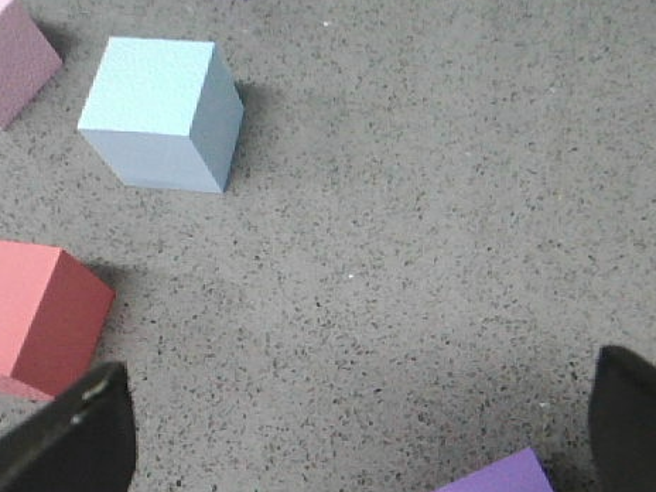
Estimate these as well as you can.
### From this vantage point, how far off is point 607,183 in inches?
14.7

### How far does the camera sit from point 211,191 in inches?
15.8

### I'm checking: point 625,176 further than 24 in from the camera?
nope

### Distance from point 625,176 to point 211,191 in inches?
9.1

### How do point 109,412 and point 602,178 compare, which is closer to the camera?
point 109,412

